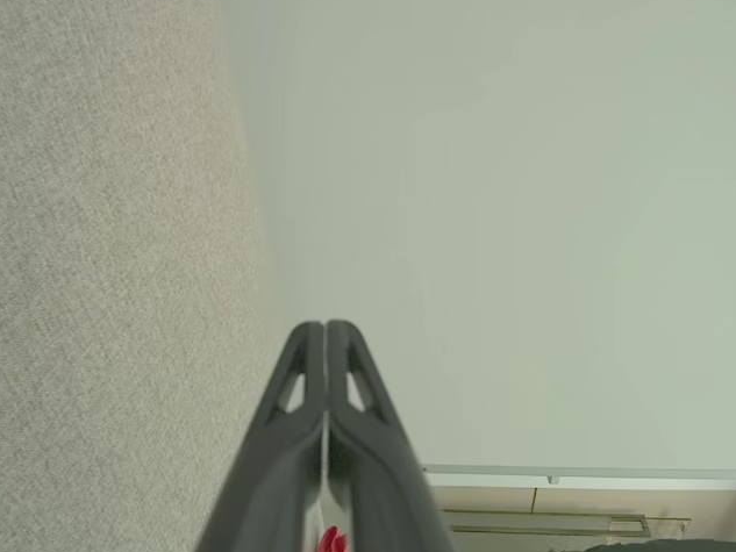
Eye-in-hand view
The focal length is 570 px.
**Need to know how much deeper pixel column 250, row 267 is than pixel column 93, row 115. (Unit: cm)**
18.8

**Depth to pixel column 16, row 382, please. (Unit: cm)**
15.4

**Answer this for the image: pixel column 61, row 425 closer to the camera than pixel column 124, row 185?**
Yep

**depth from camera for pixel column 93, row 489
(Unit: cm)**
18.8

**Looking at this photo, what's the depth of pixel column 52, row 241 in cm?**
17.1

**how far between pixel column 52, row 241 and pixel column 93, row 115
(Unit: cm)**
5.2

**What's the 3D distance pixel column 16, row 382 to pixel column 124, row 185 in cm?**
9.3

